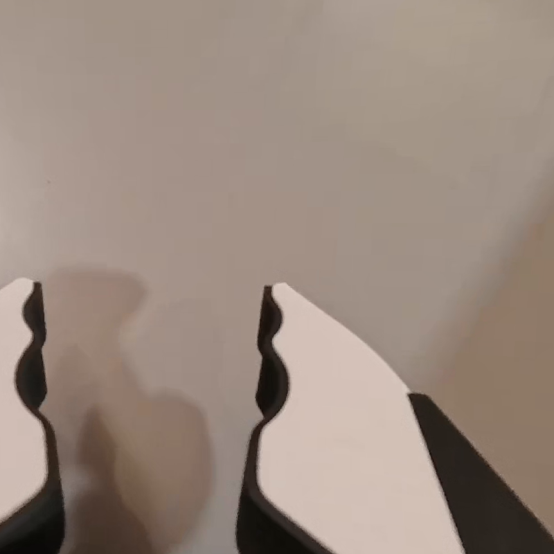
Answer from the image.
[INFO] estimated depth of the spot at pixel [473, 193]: 23 cm
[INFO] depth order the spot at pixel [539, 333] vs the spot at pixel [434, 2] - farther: the spot at pixel [434, 2]
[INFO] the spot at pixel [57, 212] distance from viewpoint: 18 cm
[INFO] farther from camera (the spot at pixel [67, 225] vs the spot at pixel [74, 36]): the spot at pixel [74, 36]
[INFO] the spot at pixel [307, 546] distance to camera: 7 cm
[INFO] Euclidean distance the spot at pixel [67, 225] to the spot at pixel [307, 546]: 15 cm
